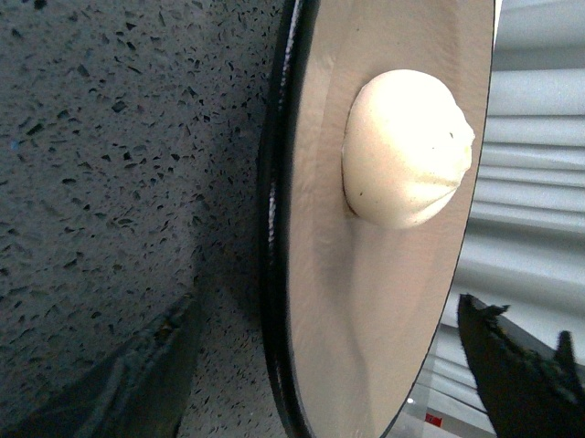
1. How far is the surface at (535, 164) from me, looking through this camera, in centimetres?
Approximately 48.4cm
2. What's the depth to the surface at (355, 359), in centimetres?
Approximately 14.2cm
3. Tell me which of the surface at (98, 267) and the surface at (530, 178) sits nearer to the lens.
The surface at (98, 267)
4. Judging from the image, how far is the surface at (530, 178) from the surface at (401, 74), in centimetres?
Approximately 47.1cm
